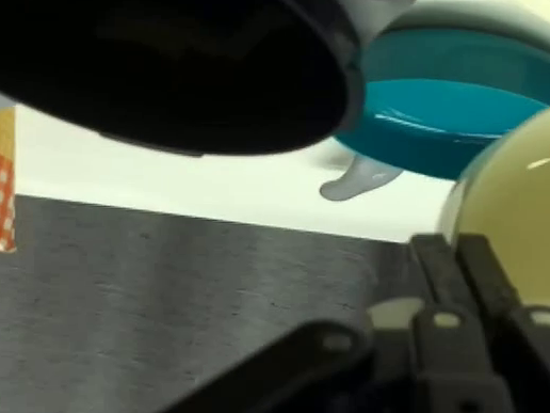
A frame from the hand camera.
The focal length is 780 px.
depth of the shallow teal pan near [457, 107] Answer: Roughly 34.6 cm
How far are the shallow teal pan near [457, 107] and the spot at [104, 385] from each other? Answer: Roughly 87.2 cm
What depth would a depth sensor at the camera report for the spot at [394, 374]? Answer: Roughly 12.3 cm
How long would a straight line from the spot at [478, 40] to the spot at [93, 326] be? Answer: Roughly 95.6 cm
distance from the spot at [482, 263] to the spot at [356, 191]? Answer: Roughly 28.2 cm
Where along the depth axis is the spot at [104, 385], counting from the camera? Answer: Roughly 110.4 cm
